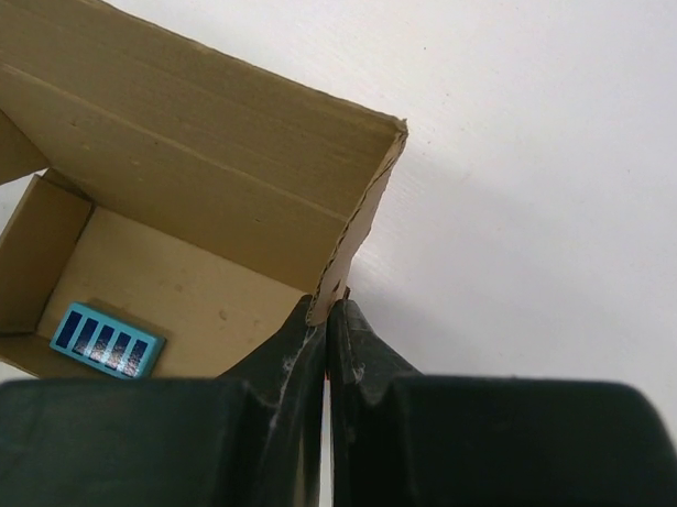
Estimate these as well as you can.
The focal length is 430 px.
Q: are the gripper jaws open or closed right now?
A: nearly closed, on a thin edge
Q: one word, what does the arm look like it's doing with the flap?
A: closing
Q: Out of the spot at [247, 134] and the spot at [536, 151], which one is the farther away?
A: spot at [536, 151]
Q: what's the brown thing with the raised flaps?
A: an open cardboard box
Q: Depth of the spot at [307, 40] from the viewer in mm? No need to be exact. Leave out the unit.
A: 290
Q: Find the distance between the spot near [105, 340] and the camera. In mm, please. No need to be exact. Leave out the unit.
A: 251
